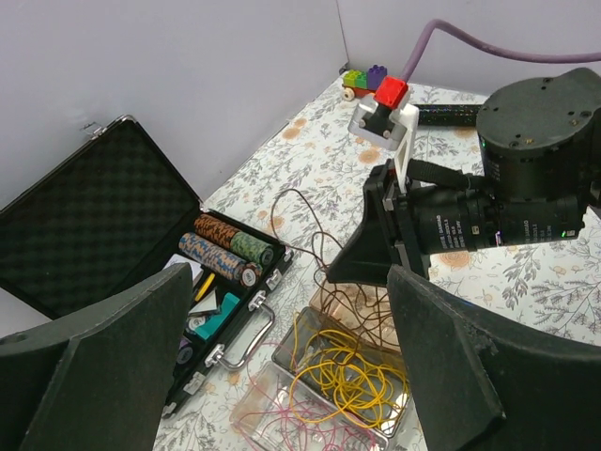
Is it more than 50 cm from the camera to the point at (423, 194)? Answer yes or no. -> No.
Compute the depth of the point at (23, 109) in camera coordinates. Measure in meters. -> 0.497 m.
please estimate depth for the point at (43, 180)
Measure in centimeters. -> 51.6 cm.
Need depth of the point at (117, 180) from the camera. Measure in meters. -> 0.585 m.
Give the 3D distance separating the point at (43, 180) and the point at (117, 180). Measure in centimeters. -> 10.1 cm.
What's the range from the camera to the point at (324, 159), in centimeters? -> 73.9 cm.
